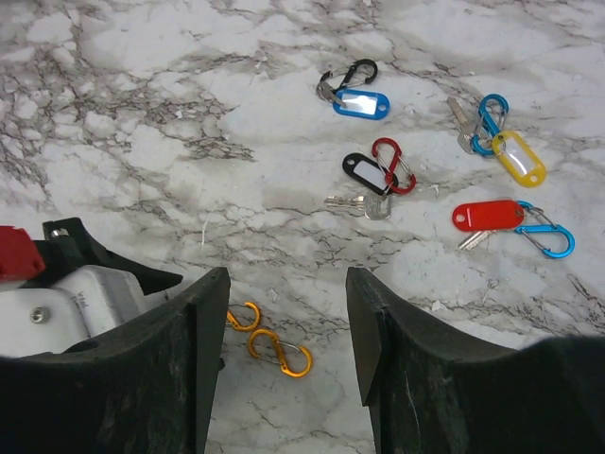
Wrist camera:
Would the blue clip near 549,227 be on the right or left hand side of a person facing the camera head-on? left
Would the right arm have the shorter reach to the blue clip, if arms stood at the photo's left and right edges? yes
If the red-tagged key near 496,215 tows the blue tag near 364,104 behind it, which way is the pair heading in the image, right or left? right
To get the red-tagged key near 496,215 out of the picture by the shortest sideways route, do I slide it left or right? right
